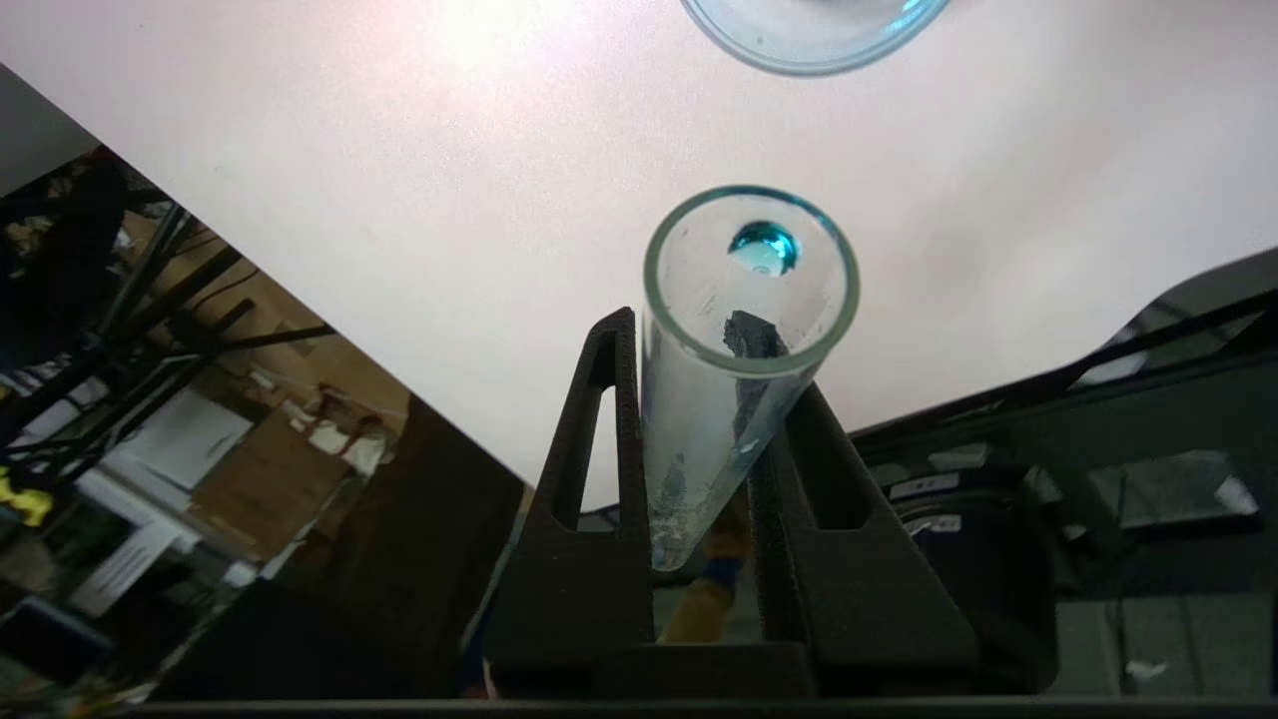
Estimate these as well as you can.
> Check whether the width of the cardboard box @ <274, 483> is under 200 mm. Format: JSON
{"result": false}
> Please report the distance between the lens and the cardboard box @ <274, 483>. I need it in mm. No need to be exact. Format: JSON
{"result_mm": 2249}
